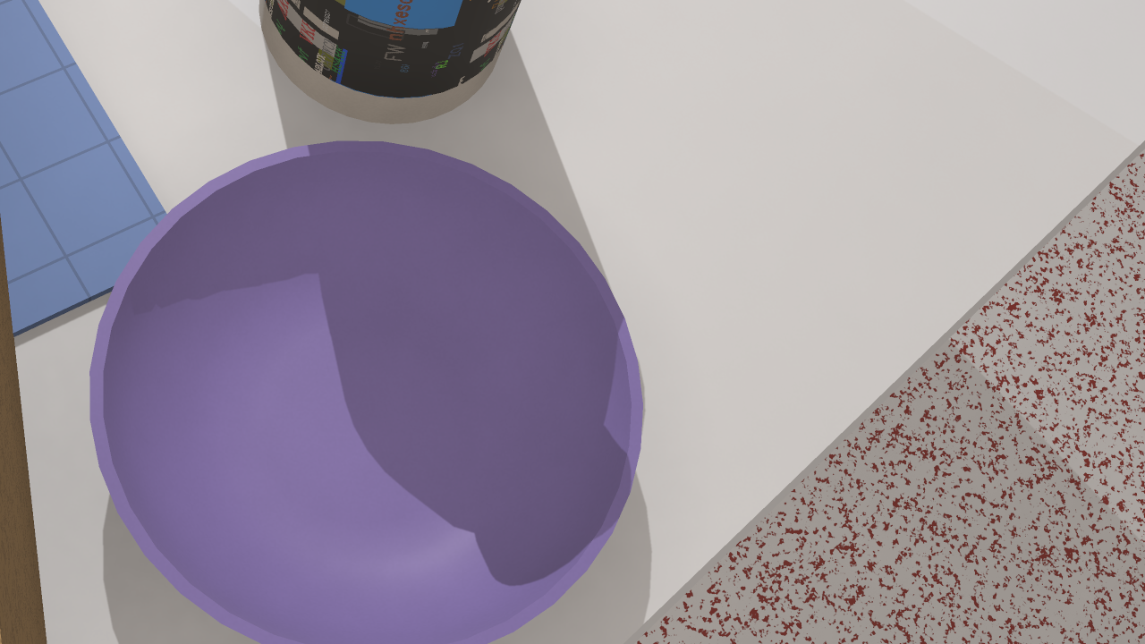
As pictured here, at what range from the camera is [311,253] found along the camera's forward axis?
419 millimetres

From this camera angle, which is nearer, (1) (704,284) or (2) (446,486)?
(2) (446,486)

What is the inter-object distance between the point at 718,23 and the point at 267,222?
156 millimetres

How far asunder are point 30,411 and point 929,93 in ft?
0.91

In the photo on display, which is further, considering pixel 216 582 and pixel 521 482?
pixel 521 482

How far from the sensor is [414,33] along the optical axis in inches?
15.90

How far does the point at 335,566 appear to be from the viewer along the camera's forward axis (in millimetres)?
395

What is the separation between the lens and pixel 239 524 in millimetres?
392

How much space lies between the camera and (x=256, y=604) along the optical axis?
375mm

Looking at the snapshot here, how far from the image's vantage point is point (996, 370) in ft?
4.71

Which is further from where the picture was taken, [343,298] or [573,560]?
[343,298]

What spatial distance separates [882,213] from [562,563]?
0.16 meters

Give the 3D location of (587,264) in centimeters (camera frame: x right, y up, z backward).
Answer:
(0.4, 1.5, -41.3)

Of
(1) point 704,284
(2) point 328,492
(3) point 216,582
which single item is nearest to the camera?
(3) point 216,582

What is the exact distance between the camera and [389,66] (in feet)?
1.37

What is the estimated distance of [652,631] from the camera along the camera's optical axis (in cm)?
127.6

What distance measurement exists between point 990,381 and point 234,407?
112.1 centimetres

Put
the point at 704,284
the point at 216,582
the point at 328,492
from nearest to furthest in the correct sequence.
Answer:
the point at 216,582 < the point at 328,492 < the point at 704,284

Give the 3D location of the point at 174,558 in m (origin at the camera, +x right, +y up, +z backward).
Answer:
(-0.090, -0.053, -0.367)

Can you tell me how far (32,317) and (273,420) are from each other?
6.4 cm

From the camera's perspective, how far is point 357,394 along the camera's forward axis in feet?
1.36

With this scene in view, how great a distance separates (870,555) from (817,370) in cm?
92.7

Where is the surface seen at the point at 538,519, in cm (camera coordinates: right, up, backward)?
(-0.8, -4.9, -40.4)
